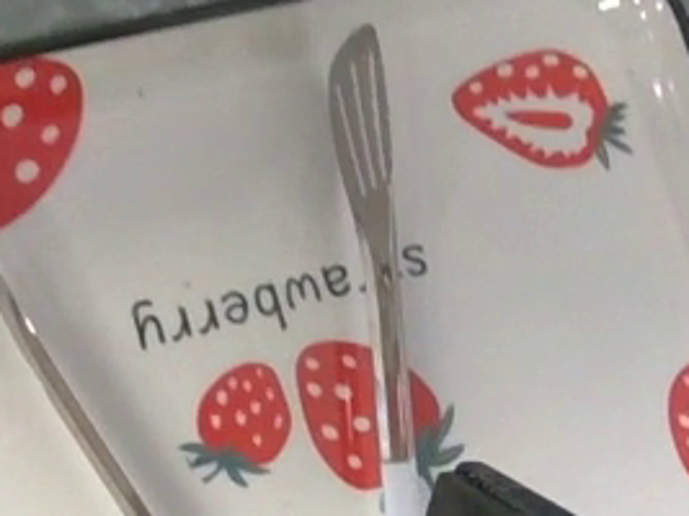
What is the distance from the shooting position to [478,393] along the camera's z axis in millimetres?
406

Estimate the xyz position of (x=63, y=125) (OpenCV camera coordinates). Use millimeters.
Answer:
(-98, -46, 382)

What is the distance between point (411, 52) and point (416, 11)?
0.053 ft

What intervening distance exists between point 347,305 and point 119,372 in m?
0.083

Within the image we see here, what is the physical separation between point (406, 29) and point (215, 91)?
3.00 inches

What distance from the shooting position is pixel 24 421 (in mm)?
356

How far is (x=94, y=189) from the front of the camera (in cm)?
38.2

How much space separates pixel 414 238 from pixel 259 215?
57 millimetres

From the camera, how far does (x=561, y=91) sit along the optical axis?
442 millimetres

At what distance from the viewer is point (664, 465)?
16.52 inches

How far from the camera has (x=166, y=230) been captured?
1.266ft

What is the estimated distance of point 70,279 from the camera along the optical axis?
1.221 ft

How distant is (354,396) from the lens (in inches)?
15.43

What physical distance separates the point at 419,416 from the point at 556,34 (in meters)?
0.155

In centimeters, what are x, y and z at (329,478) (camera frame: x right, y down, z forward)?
(-0.6, 7.5, 38.2)

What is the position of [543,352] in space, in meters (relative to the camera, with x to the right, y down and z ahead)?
(0.068, 0.034, 0.416)

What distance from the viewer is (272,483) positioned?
1.235 ft

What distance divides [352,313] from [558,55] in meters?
0.129
